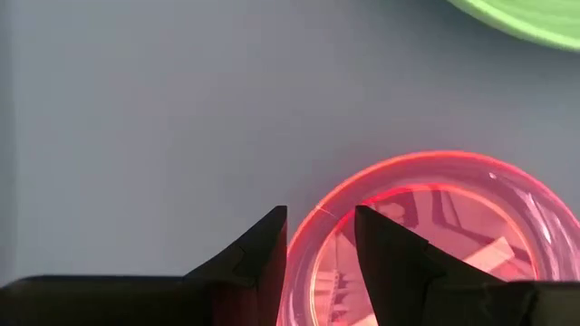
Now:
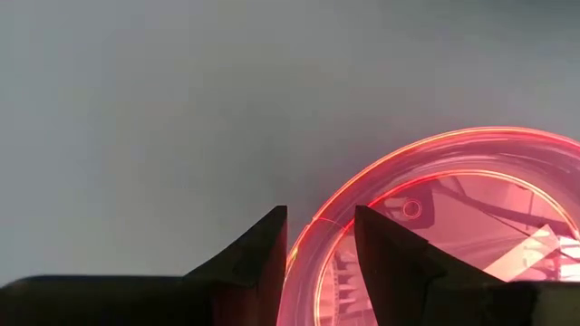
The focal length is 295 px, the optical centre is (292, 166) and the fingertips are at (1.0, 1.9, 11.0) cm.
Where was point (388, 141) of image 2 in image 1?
[377, 153]
